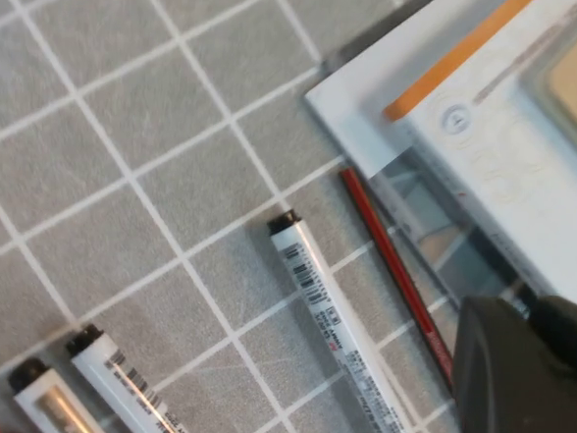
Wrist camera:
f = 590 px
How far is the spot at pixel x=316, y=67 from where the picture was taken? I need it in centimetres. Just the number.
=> 25.6
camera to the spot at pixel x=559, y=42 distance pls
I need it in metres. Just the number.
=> 0.255
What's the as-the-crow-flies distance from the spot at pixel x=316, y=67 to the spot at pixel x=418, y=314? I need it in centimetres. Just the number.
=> 11.5
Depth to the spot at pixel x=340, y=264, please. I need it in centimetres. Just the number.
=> 25.2
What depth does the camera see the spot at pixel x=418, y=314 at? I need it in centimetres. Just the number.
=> 25.4
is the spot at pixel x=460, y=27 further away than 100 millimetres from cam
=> yes
